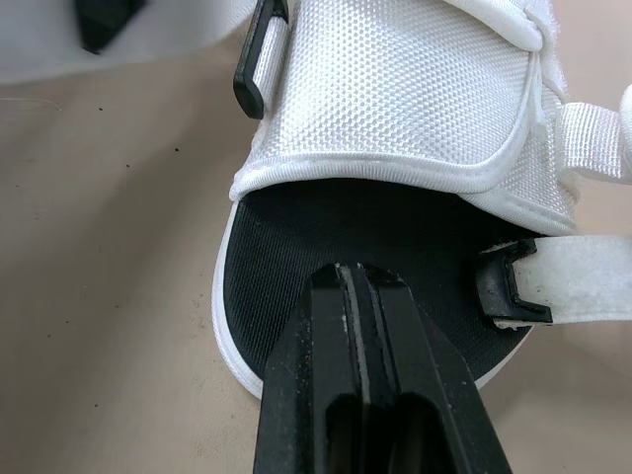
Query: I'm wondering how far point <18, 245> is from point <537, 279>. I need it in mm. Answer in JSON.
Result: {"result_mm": 154}
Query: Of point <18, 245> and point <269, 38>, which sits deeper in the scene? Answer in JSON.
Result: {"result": "point <18, 245>"}
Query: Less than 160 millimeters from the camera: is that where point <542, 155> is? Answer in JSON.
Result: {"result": true}
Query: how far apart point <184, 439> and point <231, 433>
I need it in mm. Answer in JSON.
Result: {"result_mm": 12}
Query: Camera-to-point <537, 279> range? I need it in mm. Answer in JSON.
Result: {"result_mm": 108}
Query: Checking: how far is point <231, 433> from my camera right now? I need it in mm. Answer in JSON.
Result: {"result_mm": 100}
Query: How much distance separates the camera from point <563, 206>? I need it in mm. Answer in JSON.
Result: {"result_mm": 112}
